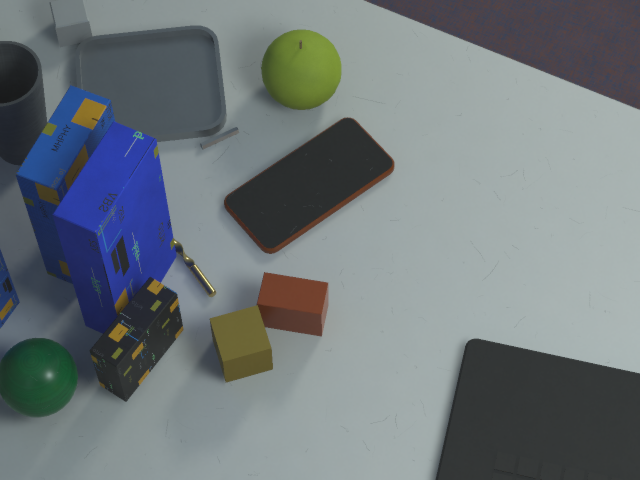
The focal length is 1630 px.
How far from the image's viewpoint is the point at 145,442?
1.374 m

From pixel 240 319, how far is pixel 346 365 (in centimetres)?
10.2

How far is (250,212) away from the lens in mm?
1474

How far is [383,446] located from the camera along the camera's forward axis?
1.371 metres

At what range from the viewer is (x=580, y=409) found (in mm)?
1373

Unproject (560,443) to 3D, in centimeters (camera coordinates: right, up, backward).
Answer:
(20.0, -16.9, -135.8)

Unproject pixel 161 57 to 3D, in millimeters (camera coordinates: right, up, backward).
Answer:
(-152, 175, -1565)

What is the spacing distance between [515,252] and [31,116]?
446 mm

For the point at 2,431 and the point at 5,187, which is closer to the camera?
the point at 2,431

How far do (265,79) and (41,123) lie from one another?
0.682ft

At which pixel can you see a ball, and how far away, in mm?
(37, 377), 1335 mm

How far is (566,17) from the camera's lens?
2603 mm

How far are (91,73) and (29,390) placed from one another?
1.176 feet

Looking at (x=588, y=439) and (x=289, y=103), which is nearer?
(x=588, y=439)

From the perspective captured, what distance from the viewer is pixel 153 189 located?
1333 millimetres

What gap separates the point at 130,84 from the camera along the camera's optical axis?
154.9cm

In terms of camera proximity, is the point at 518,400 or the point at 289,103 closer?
the point at 518,400

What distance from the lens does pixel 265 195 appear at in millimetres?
1482

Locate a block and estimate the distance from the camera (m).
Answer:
(70, 21), 1.550 m
